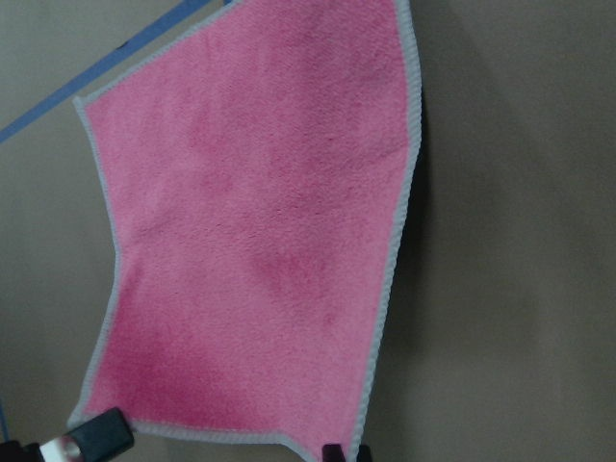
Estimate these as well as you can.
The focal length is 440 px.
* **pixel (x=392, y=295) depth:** 215 millimetres
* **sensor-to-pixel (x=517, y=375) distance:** 191 millimetres
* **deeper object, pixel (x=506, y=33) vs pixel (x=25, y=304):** pixel (x=25, y=304)
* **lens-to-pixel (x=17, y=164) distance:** 392 millimetres
